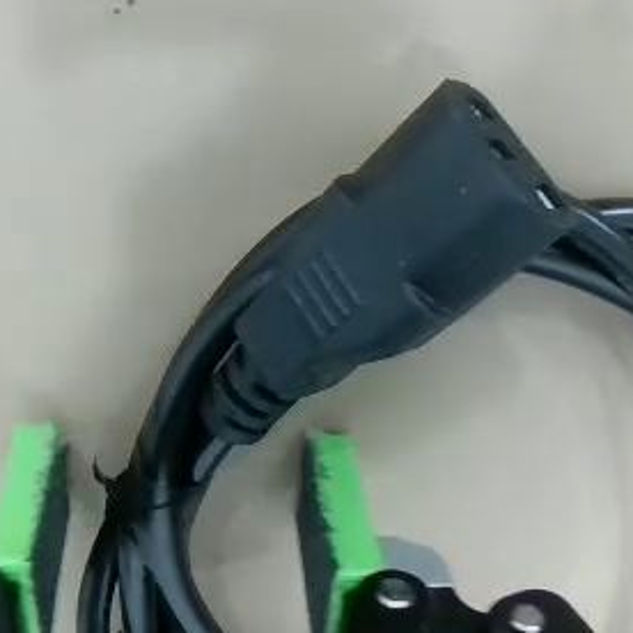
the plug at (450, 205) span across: 2.2 centimeters
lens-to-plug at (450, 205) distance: 9.5 centimeters
